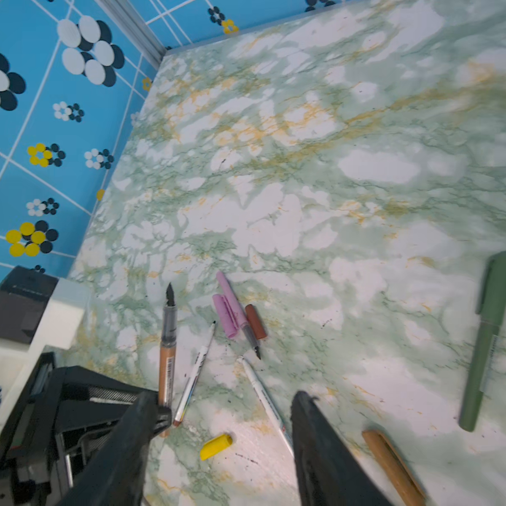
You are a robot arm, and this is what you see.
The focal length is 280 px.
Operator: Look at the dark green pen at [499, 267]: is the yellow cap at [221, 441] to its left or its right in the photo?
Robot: left
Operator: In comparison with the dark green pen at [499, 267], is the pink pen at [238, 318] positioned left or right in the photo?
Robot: left
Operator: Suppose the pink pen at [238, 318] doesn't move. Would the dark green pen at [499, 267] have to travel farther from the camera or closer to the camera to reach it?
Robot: farther
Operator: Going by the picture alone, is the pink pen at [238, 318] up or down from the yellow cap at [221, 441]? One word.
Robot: up
